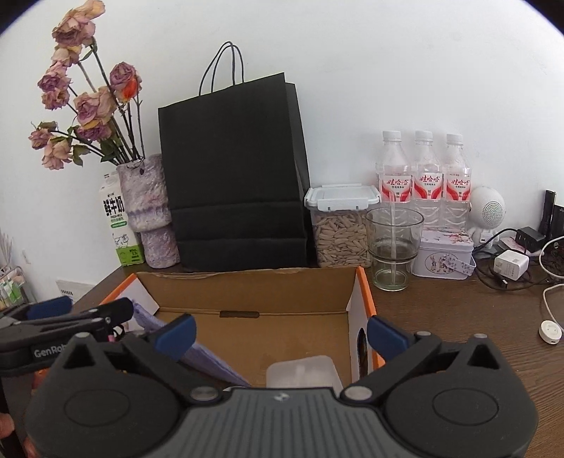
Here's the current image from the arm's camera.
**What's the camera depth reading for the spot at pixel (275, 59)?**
40.0 centimeters

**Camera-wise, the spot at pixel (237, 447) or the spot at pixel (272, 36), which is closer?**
the spot at pixel (237, 447)

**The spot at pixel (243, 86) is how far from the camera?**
34.5 centimeters

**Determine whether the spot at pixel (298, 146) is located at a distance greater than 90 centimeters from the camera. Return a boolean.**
false

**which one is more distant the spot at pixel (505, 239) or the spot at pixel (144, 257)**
the spot at pixel (144, 257)

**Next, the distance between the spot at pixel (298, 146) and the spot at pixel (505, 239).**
47.5 centimeters

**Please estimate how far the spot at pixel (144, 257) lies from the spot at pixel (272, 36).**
57.7 centimeters

